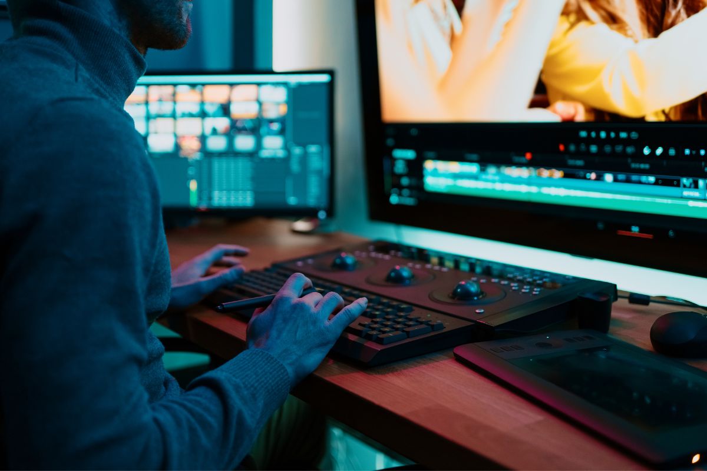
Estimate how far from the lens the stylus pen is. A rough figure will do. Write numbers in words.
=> one hundred forty-four centimetres
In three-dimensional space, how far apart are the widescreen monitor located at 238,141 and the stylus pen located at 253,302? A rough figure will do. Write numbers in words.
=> sixty-three centimetres
